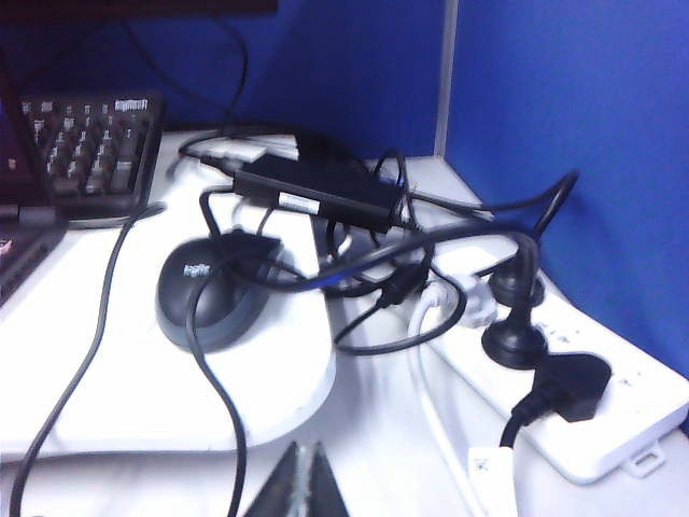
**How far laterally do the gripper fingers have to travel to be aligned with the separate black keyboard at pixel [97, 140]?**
left: 214 mm

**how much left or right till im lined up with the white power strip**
right: 158 mm

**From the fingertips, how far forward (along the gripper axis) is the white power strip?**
117 mm

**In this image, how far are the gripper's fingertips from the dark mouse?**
162 mm

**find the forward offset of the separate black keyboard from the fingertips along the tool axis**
343 mm

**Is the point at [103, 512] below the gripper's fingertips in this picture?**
yes

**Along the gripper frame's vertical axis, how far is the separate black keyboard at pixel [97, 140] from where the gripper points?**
down: 53 mm

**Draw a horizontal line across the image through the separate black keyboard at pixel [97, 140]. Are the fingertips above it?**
no

